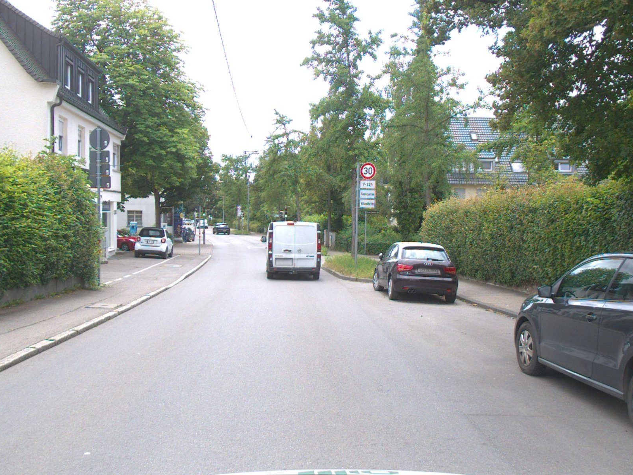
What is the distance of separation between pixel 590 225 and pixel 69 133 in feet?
66.5

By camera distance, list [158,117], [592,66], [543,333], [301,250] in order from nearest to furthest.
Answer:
[543,333] → [592,66] → [301,250] → [158,117]

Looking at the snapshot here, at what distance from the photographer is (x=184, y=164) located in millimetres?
41003

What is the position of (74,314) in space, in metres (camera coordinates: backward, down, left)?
(-11.99, 1.38, 4.54)

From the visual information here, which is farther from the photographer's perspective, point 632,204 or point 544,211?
point 544,211

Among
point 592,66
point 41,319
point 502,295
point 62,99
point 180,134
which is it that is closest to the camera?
point 592,66

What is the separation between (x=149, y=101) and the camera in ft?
125

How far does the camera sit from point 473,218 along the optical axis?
20977 mm

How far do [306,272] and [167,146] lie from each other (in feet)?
61.7

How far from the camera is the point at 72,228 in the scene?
1475 cm

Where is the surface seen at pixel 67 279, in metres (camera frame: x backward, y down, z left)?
(-15.25, 0.96, 5.93)

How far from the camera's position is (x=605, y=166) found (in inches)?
388

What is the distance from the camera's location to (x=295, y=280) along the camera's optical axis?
2167cm

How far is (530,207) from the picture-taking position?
54.1 ft

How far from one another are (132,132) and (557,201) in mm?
30345

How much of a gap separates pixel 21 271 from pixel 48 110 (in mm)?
12479

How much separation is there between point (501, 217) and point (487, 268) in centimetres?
216

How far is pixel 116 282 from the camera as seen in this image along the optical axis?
65.7 feet

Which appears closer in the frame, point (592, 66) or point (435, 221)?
point (592, 66)

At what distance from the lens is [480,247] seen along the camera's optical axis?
19912 millimetres

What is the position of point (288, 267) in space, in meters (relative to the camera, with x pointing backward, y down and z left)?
(-21.20, 0.95, 0.93)

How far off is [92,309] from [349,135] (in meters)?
17.9
